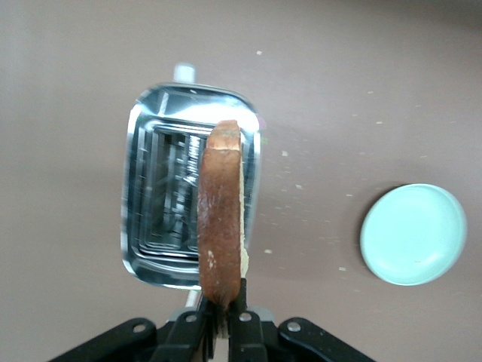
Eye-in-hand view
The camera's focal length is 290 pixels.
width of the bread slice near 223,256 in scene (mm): 19
